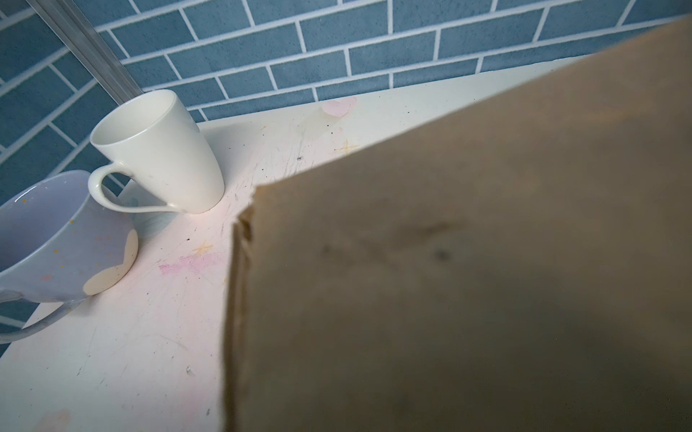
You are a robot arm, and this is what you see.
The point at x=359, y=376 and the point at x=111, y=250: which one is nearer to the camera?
the point at x=359, y=376
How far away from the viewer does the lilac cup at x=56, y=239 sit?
I'd say 19.1 cm.
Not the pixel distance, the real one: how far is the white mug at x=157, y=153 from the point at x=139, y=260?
approx 12.3 cm
